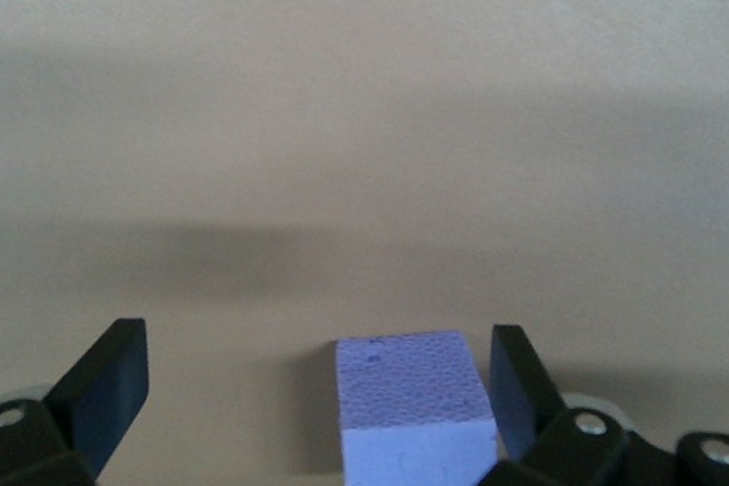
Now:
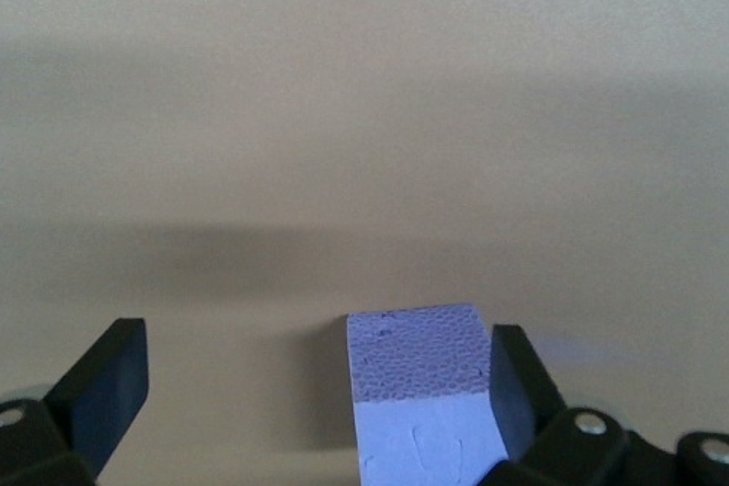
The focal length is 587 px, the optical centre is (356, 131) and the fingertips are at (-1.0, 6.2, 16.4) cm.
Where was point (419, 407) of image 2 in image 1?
[406, 435]
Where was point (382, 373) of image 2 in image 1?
[370, 400]
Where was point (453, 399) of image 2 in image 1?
[438, 427]
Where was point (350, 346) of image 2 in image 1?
[340, 372]
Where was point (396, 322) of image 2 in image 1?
[384, 348]
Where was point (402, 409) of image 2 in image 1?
[389, 437]
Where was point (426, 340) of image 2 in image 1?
[413, 367]
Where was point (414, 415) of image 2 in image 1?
[400, 443]
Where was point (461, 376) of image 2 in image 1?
[446, 404]
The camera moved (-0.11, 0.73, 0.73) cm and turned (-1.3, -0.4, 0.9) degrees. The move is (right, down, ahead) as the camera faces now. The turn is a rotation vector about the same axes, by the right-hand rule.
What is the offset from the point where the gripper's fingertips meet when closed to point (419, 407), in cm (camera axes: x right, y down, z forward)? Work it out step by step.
Match in image 1: (406, 435)
Lens distortion: small
Corrected for the turn = (406, 435) rotated by (1.3, 0.4, -0.9) degrees = (414, 418)
Parallax in y = 418 - 407 = 11 px
Pixels from centre = 418 - 131 = 287 px
Depth = (focal length * move down - pixels from centre * move ahead) / parallax = (587 * 0.73 - 287 * 0.73) / 11 = (428.51 - 209.51) / 11 = 219 / 11 = 19.9 cm
Right of the camera = (x - centre x) * depth / focal length = (419 - 356) * 19.9 / 587 = 2.1 cm
Down from the camera = (y - centre y) * depth / focal length = (407 - 131) * 19.9 / 587 = 9.4 cm
From the fingertips = (right, down, depth) - fingertips = (2.1, 9.4, 19.9) - (-1.0, 6.2, 16.4) = (3.1, 3.2, 3.5) cm
Between the fingers? no
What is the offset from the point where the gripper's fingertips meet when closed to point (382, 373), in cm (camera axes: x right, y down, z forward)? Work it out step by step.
Match in image 1: (370, 400)
Lens distortion: small
Corrected for the turn = (370, 400) rotated by (1.3, 0.4, -0.9) degrees = (378, 384)
Parallax in y = 384 - 373 = 11 px
Pixels from centre = 384 - 131 = 253 px
Depth = (focal length * move down - pixels from centre * move ahead) / parallax = (587 * 0.73 - 253 * 0.73) / 11 = (428.51 - 184.69) / 11 = 243.82 / 11 = 22.2 cm
Right of the camera = (x - centre x) * depth / focal length = (382 - 356) * 22.2 / 587 = 1.0 cm
Down from the camera = (y - centre y) * depth / focal length = (373 - 131) * 22.2 / 587 = 9.2 cm
From the fingertips = (right, down, depth) - fingertips = (1.0, 9.2, 22.2) - (-1.0, 6.2, 16.4) = (2.0, 3.0, 5.8) cm
Between the fingers? no
